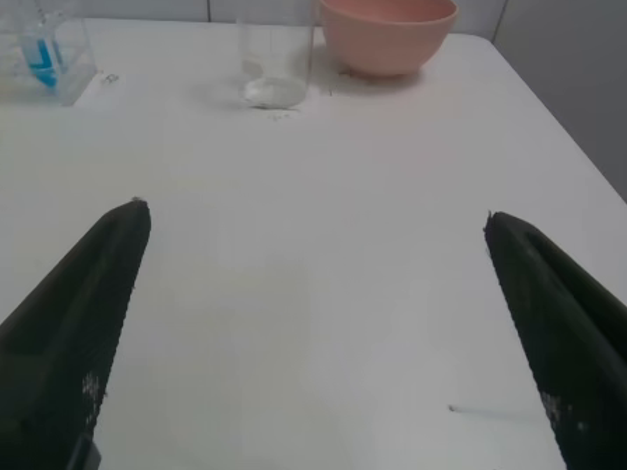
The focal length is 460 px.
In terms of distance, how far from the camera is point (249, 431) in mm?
216

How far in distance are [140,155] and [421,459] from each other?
1.012 feet

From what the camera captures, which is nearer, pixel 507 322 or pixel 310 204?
pixel 507 322

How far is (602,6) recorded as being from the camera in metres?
0.642

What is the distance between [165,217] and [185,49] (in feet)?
1.044

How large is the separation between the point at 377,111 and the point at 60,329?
426 millimetres

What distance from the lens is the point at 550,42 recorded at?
671 mm

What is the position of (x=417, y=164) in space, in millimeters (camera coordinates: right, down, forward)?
(88, -60, 398)

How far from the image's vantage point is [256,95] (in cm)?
46.5

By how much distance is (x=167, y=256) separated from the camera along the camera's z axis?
0.968 feet

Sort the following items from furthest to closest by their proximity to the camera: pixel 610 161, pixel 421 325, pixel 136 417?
pixel 610 161 > pixel 421 325 > pixel 136 417

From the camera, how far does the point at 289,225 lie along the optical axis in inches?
12.87

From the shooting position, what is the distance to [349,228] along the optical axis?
330mm

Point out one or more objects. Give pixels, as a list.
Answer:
- distant clear tube rack (59, 55)

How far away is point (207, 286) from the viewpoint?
28.0 cm

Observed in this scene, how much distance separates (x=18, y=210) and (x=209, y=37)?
0.370 m

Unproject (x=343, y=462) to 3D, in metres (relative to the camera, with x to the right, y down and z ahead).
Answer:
(0.014, 0.106, 0.211)

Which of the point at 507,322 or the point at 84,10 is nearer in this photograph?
the point at 507,322
